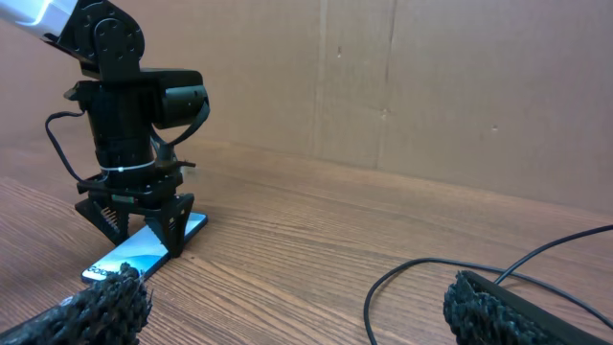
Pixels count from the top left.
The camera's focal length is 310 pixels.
Input: Report the distance the phone @ (134, 254) lies ahead of the fingertips along the gripper's heading. (Unit: m) Roughly is fine. Tell me briefly.
Output: About 0.23 metres.
Input: Give the lateral move that would center the gripper on the phone @ (134, 254). (Unit: m) Roughly is fine. Tell me briefly.
Output: 0.21 metres left.
